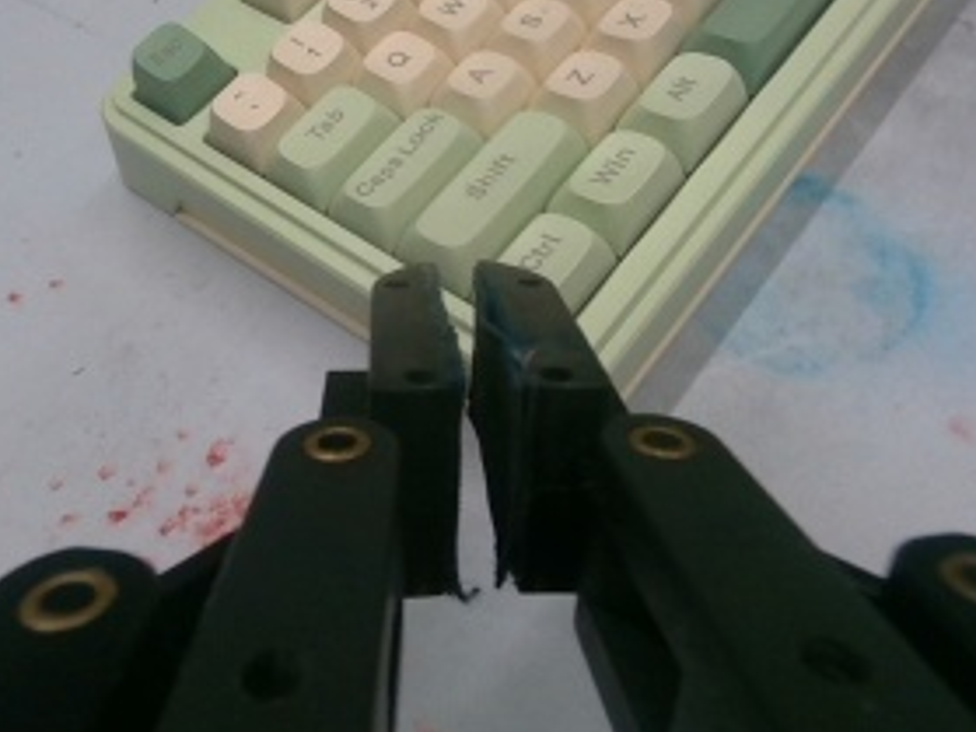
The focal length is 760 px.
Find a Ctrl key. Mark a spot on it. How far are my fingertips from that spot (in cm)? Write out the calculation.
Where the fingertips would meet: at (450, 346), depth ≈ 10.8 cm
Ctrl key: at (183, 71), depth ≈ 17.1 cm
Ahead = object depth - fingertip depth = 17.1 - 10.8 = 6.3 cm
Right of the fingertips ≈ -5.7 cm
Down from the fingertips ≈ -6.5 cm
Straight-line distance = √(ahead² + right² + down²) = √(6.3² + (-5.7)² + (-6.5)²) = 10.7 cm
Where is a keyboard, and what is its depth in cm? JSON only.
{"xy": [557, 117], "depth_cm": 14.9}
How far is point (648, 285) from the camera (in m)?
0.139
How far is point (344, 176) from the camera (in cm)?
15.9
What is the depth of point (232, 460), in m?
0.164
